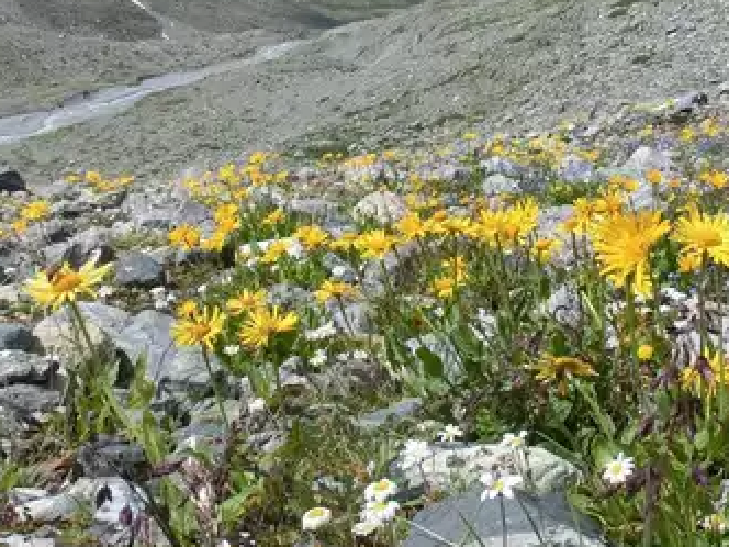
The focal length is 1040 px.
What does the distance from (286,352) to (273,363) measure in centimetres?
9

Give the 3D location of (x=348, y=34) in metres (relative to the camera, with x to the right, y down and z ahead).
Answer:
(-1.23, -18.01, 77.25)

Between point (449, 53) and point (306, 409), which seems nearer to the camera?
point (306, 409)

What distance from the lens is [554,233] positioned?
22.0 feet

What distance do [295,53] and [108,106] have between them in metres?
13.5

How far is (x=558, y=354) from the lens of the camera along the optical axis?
4601 millimetres

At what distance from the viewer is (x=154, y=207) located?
15.8m

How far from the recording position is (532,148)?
1365 centimetres

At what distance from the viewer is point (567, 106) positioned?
28891 mm

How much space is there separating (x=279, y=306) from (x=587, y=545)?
3054mm

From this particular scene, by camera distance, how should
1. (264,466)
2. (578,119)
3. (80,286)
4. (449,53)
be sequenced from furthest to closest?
(449,53) > (578,119) > (264,466) > (80,286)

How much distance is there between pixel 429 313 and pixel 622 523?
7.68 feet

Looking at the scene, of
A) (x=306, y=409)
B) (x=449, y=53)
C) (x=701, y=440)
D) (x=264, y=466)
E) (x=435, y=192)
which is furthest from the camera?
(x=449, y=53)

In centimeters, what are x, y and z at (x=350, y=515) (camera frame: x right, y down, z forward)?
(-5, 86, 388)

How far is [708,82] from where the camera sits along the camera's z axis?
1012 inches

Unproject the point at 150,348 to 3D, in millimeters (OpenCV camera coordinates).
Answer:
(-1314, 446, 6630)

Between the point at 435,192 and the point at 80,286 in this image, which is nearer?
the point at 80,286

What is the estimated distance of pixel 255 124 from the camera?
47.8m

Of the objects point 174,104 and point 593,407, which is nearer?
point 593,407

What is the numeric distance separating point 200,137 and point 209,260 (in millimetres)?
37490

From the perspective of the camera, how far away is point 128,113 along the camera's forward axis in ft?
187

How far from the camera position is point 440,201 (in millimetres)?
8494

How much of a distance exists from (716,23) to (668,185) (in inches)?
1081
